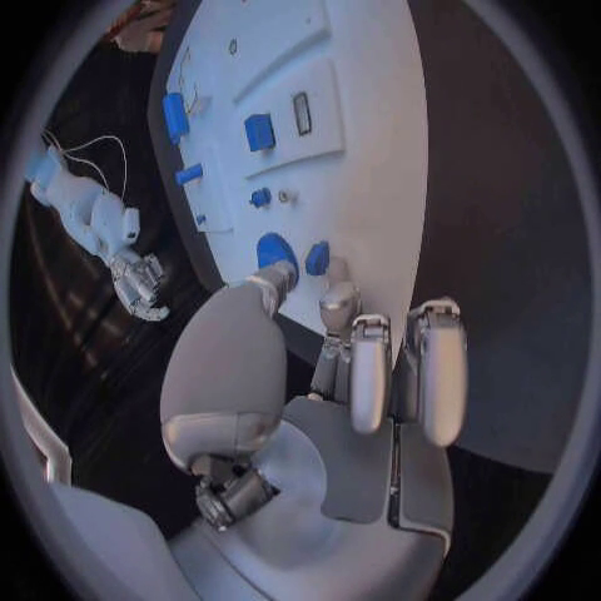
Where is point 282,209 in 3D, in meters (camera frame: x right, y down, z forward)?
(-0.021, -0.072, 0.156)

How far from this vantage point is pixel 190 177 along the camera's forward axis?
0.585ft

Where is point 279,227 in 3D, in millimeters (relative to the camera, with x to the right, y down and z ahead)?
(-25, -62, 171)

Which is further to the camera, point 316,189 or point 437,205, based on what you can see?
point 316,189

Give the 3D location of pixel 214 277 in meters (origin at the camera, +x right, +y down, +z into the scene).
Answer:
(-0.246, -0.051, 0.429)

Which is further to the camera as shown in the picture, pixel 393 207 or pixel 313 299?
pixel 313 299

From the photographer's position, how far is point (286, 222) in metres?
0.16

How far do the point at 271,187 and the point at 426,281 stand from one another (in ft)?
0.50

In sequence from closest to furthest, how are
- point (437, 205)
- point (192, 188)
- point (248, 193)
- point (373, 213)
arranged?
point (437, 205)
point (373, 213)
point (248, 193)
point (192, 188)

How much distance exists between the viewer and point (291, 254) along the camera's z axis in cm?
17.2

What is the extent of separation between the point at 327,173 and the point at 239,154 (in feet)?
0.34

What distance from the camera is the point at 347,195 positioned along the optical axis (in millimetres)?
111

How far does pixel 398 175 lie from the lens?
8.2 centimetres

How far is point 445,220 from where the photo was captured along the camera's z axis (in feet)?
0.26

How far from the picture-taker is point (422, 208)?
0.272ft

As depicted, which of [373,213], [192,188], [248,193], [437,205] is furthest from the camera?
[192,188]

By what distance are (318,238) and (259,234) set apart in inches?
3.47

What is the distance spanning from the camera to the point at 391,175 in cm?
8.5

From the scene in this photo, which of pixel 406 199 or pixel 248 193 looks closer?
pixel 406 199

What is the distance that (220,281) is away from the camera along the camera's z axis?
1.317 feet

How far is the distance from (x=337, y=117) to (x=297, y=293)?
16.0 centimetres

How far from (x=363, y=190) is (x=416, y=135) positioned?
1.79 inches

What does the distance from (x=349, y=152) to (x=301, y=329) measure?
0.21m
